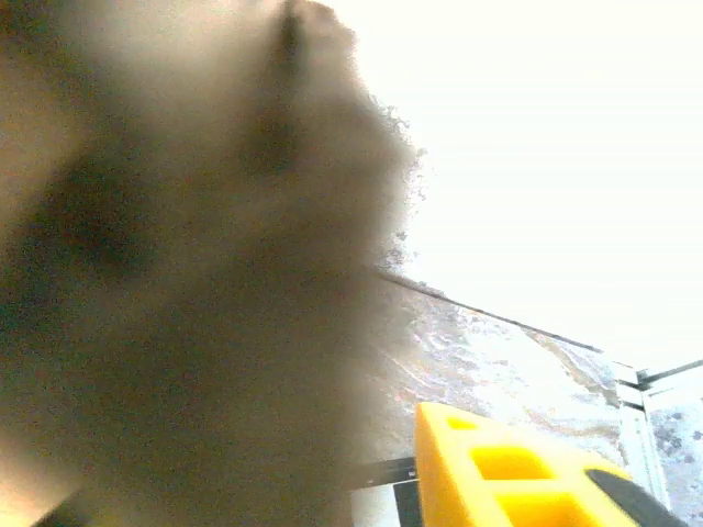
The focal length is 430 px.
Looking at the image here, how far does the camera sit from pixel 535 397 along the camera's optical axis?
501 mm

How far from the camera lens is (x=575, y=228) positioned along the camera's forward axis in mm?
405

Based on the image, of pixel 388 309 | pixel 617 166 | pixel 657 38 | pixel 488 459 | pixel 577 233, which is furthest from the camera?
pixel 388 309

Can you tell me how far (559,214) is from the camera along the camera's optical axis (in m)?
0.39

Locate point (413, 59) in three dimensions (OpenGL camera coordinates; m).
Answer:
(0.043, 0.144, -0.300)

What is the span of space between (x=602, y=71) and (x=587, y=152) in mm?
68

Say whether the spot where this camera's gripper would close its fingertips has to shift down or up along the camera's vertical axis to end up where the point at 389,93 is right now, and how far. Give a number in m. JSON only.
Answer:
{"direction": "up", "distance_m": 0.165}

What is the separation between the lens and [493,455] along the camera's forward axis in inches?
2.81

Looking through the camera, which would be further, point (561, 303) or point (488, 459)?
point (561, 303)

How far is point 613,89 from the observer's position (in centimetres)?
29.2

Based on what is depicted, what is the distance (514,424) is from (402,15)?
42.0 cm

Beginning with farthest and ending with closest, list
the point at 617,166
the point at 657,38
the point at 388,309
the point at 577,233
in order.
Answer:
the point at 388,309 > the point at 577,233 > the point at 617,166 > the point at 657,38

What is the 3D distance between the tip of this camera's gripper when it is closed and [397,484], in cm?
31.2

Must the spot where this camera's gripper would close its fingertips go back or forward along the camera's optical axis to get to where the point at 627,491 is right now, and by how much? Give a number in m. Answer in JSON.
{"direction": "back", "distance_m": 0.036}

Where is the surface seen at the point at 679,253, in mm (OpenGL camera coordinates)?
(313, 11, -407)

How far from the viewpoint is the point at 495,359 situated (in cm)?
51.1

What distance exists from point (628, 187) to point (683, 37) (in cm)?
12.4

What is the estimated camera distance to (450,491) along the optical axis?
61 millimetres

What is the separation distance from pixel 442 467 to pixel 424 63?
0.29 meters

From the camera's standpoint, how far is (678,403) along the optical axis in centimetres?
56.9

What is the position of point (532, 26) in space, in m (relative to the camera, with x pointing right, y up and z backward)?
(0.114, 0.150, -0.269)

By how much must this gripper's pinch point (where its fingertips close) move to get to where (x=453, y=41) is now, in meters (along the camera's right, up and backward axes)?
(0.066, 0.185, -0.192)

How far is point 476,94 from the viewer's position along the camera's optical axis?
0.31 meters

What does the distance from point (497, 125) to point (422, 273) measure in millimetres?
213

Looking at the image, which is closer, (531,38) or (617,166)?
(531,38)

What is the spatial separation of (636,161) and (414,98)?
7.19 inches

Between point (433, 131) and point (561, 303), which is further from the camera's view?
point (561, 303)
